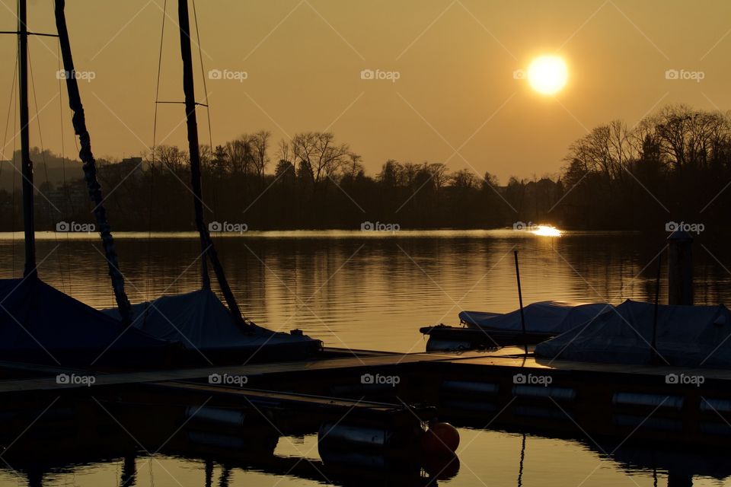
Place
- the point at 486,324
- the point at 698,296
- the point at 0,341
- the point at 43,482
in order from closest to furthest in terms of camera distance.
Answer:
the point at 43,482 → the point at 0,341 → the point at 486,324 → the point at 698,296

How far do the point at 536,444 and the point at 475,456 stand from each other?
184 cm

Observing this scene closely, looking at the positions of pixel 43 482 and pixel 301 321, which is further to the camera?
pixel 301 321

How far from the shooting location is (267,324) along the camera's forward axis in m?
45.1

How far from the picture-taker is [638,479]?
20234 mm

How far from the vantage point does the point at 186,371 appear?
25828 mm

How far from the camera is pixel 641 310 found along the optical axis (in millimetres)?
26312

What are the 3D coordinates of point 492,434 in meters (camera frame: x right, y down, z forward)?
(2.76, 4.15, 24.33)

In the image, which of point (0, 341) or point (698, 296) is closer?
point (0, 341)

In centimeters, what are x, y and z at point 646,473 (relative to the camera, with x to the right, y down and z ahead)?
(517, 425, 2062)

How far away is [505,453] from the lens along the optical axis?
22406 millimetres

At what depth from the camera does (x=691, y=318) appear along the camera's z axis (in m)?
25.8

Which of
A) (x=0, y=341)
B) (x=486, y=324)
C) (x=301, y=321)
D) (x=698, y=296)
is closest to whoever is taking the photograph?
(x=0, y=341)

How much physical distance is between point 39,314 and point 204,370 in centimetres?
434

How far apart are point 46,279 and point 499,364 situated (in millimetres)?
58600

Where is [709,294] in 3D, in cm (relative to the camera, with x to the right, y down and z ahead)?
(1807, 270, 5881)

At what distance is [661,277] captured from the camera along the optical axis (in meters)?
76.1

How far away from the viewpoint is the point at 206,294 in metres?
28.9

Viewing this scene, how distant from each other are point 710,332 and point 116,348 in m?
13.8

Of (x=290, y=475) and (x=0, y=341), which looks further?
(x=0, y=341)

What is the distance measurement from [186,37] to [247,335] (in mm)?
8702

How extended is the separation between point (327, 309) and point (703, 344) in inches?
1102

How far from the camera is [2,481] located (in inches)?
792
